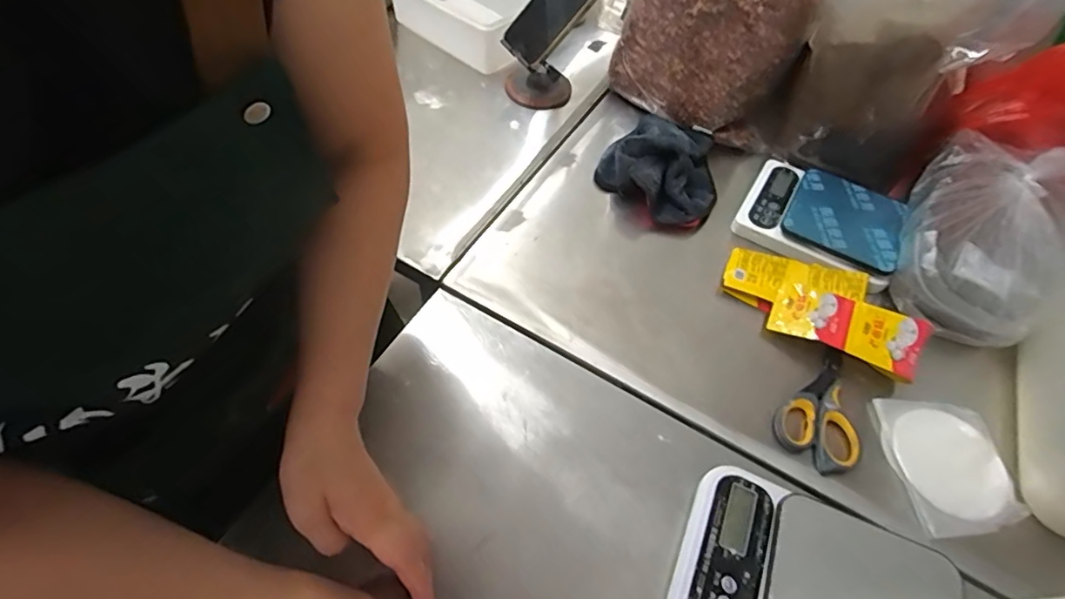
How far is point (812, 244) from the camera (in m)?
0.595
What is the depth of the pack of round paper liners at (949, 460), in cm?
46.8
